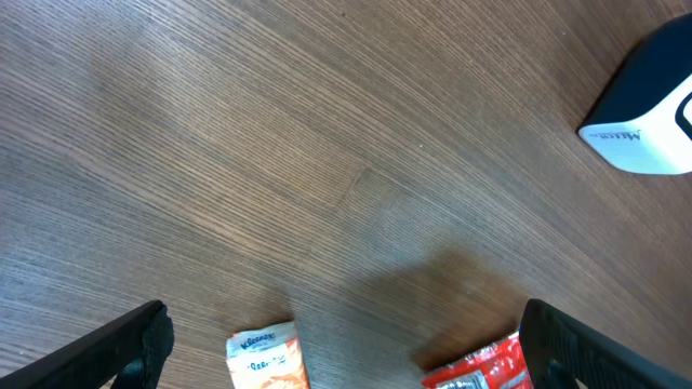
For the gripper to line up with the orange box at pixel (265,357), what vertical move in the tool frame is needed? Answer: down by 14.1 cm
Horizontal alignment with the scanner at pixel (649,119) requires moving which way, left or right? Answer: right
Relative to where the hand is now, is the orange box at pixel (265,357) left or right? Answer: left
Along the approach axis only, how far from the fingertips to the orange box at pixel (265,357)? Answer: 10.2 cm
